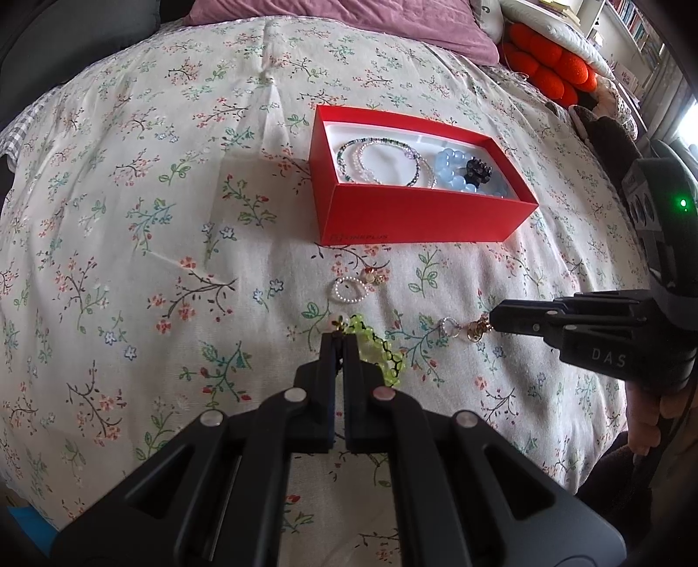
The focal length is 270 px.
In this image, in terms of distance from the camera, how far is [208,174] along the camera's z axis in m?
0.185

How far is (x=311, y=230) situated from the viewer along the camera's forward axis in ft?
0.613

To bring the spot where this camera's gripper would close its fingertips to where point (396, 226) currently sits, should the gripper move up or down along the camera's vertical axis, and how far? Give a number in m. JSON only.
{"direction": "up", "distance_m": 0.067}

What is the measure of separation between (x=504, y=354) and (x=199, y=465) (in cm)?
20.5

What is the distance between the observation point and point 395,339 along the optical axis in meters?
0.166

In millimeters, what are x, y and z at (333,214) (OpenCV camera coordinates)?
(-2, -36, 156)

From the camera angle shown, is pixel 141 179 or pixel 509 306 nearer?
pixel 509 306

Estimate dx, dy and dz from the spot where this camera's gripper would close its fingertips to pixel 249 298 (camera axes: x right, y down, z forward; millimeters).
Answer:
(-53, -21, 25)

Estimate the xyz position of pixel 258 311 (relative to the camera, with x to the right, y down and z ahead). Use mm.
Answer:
(-47, 22, 154)

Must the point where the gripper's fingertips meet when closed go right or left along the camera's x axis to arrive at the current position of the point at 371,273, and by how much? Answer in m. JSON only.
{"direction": "right", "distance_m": 0.023}

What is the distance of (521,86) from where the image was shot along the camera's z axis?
1.454ft

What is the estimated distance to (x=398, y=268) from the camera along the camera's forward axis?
0.187m

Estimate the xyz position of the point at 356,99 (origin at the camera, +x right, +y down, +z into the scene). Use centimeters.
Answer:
(2.3, -20.8, 26.9)

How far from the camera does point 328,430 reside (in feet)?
0.225

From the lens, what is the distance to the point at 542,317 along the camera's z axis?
12.4 cm

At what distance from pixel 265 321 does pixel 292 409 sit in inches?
3.44

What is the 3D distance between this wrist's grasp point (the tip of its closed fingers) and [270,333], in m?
0.044

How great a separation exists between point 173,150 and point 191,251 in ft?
0.387

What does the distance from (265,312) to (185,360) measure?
0.057 m

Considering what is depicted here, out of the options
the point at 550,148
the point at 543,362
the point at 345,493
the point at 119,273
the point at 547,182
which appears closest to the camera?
the point at 345,493

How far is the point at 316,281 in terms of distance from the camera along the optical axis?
0.172 meters

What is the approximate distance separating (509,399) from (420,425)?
0.482 ft

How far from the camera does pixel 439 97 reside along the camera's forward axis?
0.323 meters

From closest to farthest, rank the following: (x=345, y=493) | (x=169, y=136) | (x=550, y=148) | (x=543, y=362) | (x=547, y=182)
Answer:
(x=345, y=493) → (x=543, y=362) → (x=169, y=136) → (x=547, y=182) → (x=550, y=148)

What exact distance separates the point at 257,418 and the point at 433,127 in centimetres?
24.4

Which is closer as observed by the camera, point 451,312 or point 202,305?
point 202,305

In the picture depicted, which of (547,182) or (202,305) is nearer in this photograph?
(202,305)
